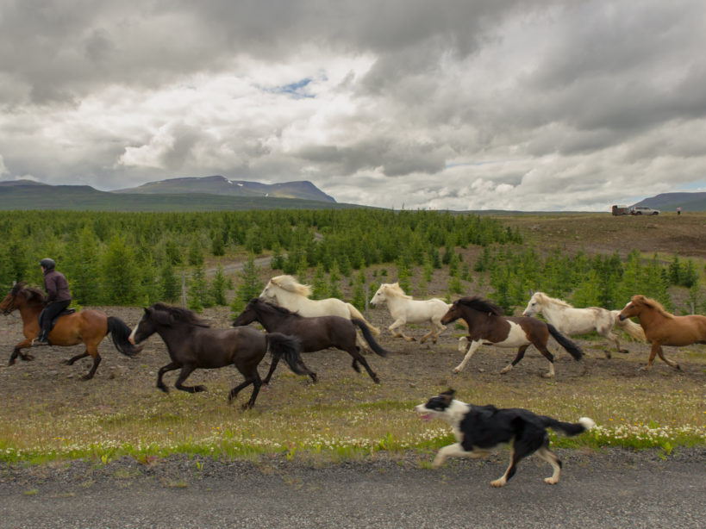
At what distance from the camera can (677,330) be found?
13181 mm

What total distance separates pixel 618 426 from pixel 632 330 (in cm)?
934

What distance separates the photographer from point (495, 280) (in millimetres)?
27397

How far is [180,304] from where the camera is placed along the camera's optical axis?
22.8 meters

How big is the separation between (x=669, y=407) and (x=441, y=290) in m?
21.1

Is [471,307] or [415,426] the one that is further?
[471,307]

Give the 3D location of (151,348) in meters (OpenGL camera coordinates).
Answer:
(-5.95, -2.48, -13.98)

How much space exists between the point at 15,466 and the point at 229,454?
2.65 meters

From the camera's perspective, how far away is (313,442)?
6.53m

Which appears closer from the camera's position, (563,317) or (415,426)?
(415,426)

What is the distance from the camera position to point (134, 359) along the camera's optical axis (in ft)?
41.9

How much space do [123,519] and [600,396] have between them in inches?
356

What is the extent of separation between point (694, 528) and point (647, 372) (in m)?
9.73

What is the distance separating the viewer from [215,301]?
23400 mm

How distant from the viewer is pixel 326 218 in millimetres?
64509

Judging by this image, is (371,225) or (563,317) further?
(371,225)

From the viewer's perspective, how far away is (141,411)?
8.85 meters

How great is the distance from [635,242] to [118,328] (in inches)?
2193

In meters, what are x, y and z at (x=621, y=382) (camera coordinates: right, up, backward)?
(6.61, -2.90, -11.88)

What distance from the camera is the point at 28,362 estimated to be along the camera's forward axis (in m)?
11.9

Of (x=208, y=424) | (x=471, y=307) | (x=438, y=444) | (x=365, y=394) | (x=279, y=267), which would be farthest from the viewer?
(x=279, y=267)

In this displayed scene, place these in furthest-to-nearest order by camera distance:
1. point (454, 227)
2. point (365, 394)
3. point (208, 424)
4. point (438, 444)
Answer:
point (454, 227), point (365, 394), point (208, 424), point (438, 444)

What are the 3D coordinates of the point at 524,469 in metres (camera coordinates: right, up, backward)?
(2.12, -2.54, -5.95)
